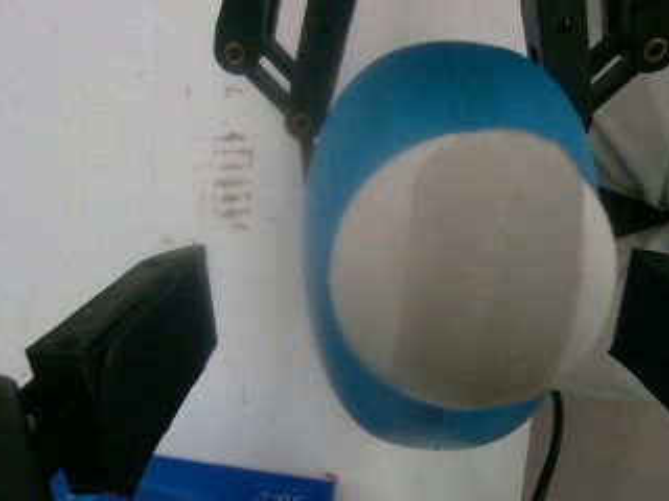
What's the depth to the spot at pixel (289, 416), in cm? 35.7 cm
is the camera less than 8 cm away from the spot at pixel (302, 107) No
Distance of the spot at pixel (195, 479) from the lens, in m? 0.352 m
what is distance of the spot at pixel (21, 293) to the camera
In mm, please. 387 mm
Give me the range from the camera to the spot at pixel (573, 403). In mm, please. 951 mm
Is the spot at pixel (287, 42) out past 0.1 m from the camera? Yes
